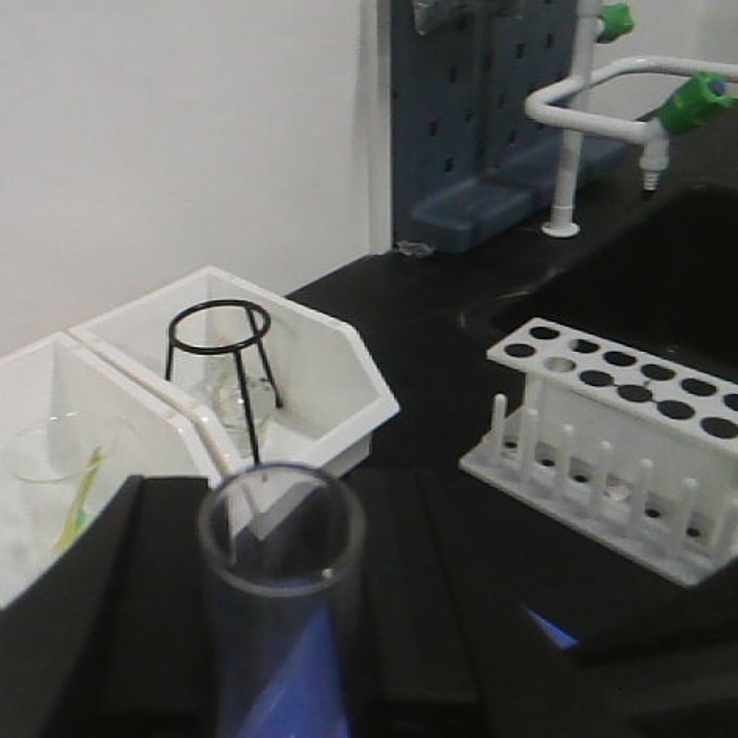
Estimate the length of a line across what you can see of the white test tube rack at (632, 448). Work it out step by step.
True size ≈ 13.8 cm
Endpoints: (600, 541), (663, 359)
Size in the image = √((663 − 600)² + (541 − 359)²) = 193 px
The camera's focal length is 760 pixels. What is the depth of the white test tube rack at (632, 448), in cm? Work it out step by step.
Distance from the camera = focal length × true size / size in the image = 760 × 13.8 / 193 = 54.3 cm
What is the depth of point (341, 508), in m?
0.099
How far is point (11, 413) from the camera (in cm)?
62.9
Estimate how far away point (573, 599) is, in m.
0.508
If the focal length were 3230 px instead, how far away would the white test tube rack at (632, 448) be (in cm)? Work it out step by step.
Distance from the camera = focal length × true size / size in the image = 3230 × 13.8 / 193 = 231.0 cm
